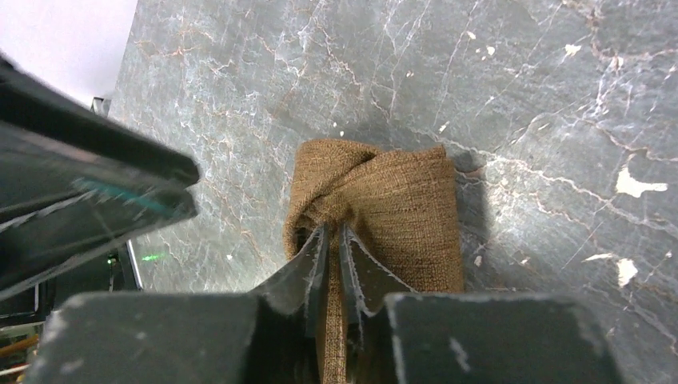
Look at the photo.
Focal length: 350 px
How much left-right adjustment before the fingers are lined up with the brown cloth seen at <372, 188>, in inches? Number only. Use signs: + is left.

-0.6

